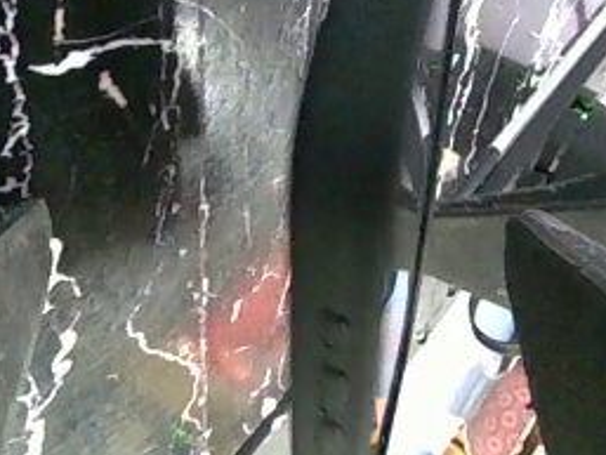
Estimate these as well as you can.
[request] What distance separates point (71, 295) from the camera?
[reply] About 7 inches from the camera.
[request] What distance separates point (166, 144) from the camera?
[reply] About 7 inches from the camera.
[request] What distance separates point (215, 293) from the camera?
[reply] About 9 inches from the camera.
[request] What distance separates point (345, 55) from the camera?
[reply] About 4 inches from the camera.
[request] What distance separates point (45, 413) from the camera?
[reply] About 8 inches from the camera.
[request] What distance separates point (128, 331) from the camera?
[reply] About 8 inches from the camera.
